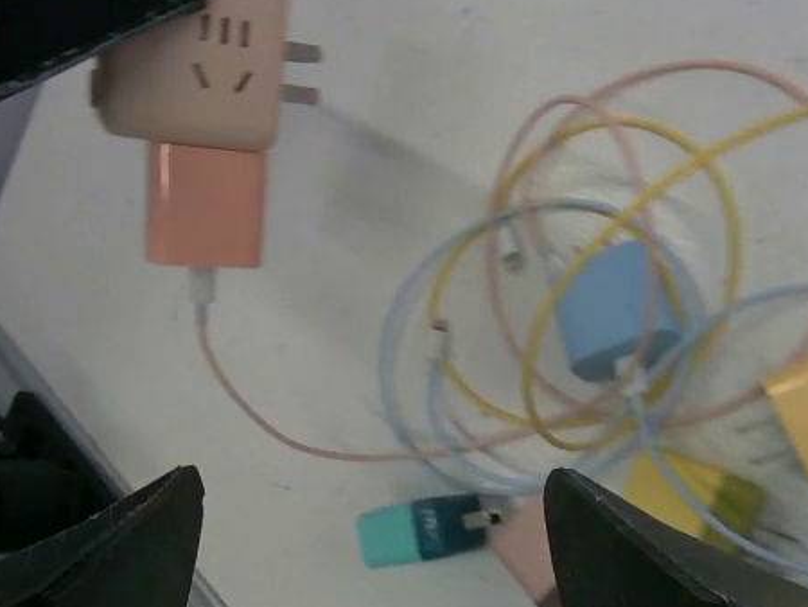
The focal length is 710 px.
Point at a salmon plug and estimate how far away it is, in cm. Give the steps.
Position in the image: (203, 203)
Edge pixels: (147, 204), (265, 210)
Apparent size = √((265 − 147)² + (210 − 204)²) = 118 px
Physical size ≈ 4.1 cm
Depth = focal length × physical size / apparent size = 710 × 4.1 / 118 = 24.7 cm
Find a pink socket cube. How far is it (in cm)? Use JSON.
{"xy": [187, 52], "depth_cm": 21.7}
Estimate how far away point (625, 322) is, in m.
0.267
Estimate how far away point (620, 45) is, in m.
0.308
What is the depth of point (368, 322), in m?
0.374
